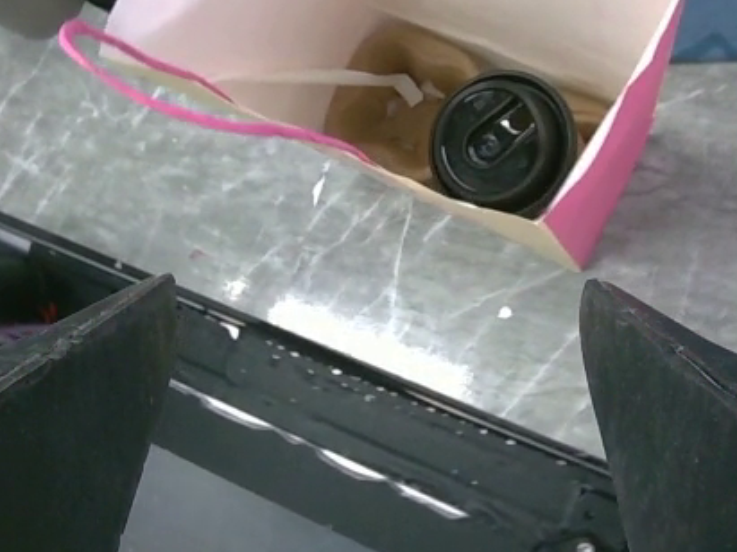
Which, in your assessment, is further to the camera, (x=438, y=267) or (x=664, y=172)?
(x=438, y=267)

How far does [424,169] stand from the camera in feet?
1.760

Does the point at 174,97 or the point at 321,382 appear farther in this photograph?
the point at 174,97

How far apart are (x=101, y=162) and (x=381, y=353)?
0.320 m

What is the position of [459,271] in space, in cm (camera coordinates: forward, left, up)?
(52.9, -6.9, 0.4)

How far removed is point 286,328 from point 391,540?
17.9cm

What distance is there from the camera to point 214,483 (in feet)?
1.954

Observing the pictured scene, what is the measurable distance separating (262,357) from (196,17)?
31.4 cm

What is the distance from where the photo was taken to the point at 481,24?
1.395 feet

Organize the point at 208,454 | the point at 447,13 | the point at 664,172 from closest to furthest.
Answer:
the point at 447,13 < the point at 664,172 < the point at 208,454

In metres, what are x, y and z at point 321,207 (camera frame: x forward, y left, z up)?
(0.571, 0.037, 0.056)

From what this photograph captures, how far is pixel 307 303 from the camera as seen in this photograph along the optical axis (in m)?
0.573

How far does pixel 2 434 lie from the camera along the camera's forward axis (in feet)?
0.297

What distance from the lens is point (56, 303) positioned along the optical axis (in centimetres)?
66.0

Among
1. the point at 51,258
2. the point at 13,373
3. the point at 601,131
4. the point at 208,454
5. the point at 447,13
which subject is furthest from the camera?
the point at 51,258

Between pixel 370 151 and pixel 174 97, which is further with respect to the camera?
pixel 174 97

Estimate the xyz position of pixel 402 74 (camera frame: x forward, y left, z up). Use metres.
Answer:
(0.535, -0.026, 0.156)

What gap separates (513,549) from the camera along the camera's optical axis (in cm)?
51.0

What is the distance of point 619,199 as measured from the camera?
19.22 inches

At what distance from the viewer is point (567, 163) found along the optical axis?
1.251 feet

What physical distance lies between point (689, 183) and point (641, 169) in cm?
3.4

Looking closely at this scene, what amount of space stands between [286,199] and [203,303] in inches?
4.52

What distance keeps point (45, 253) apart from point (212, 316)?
0.620 feet
